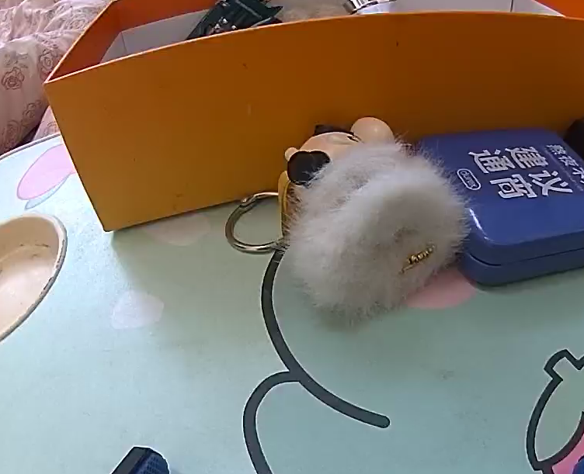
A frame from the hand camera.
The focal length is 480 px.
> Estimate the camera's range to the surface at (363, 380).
4.9 inches
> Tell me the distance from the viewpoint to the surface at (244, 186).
7.1 inches
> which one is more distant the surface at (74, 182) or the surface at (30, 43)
The surface at (30, 43)
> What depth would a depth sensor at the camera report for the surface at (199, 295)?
6.1 inches
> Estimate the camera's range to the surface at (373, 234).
4.8 inches
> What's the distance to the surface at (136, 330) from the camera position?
5.9 inches
